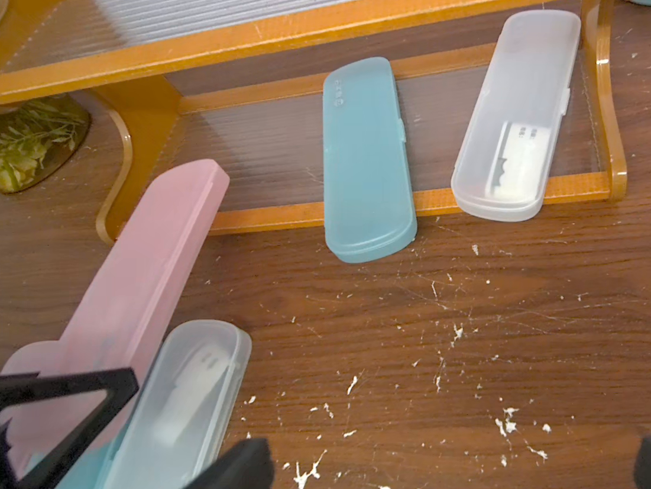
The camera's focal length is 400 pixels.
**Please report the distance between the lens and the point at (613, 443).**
21.5 cm

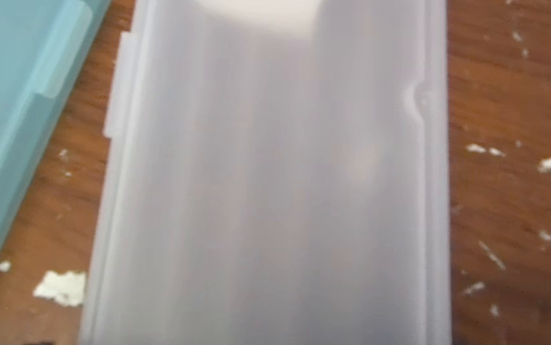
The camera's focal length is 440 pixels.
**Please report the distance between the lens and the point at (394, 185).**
10.6 cm

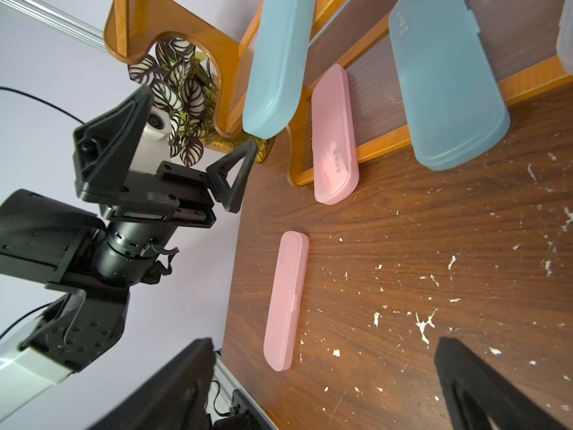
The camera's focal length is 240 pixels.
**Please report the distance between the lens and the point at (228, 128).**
37.4 cm

